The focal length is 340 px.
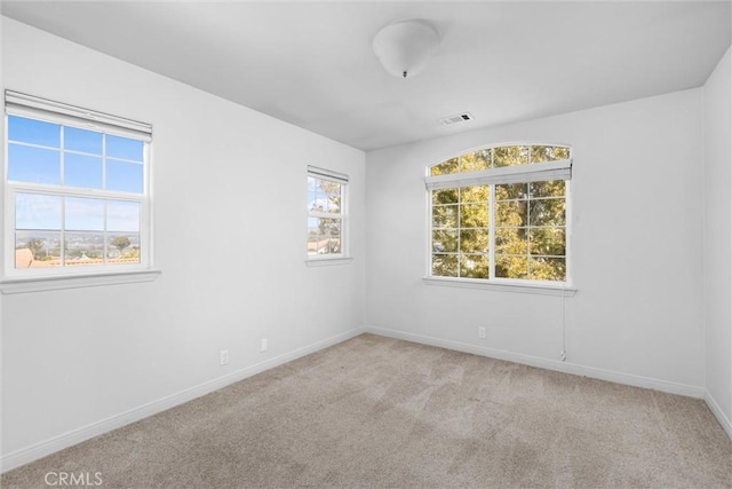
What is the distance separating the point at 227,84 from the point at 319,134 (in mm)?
1420

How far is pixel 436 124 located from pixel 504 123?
2.40 feet

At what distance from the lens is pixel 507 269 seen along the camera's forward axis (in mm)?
3828

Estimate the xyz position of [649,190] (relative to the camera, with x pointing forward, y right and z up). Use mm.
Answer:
(3010, 2488, 472)

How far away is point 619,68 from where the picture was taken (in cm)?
250

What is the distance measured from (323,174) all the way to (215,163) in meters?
1.43

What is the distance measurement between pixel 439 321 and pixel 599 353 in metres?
1.63

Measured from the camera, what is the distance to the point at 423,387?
3.04 m

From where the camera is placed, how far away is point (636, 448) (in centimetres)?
215

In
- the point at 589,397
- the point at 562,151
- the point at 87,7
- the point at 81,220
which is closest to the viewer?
the point at 87,7

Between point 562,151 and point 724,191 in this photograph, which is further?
point 562,151

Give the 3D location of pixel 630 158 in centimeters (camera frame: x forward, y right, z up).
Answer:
(309, 239, 77)

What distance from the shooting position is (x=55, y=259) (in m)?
2.21

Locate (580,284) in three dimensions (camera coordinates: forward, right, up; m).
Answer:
(3.33, 2.08, -0.39)

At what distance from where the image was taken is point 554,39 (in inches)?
84.9

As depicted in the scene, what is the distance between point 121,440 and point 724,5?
14.3 ft

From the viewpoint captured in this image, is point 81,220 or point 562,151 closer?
point 81,220

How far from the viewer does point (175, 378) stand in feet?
8.95

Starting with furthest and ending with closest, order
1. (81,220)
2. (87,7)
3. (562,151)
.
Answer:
(562,151) > (81,220) > (87,7)

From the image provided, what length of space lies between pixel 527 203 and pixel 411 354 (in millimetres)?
2113

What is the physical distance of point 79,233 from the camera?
2307 millimetres

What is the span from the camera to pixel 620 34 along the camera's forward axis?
2.10 m

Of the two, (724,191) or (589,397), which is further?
(589,397)
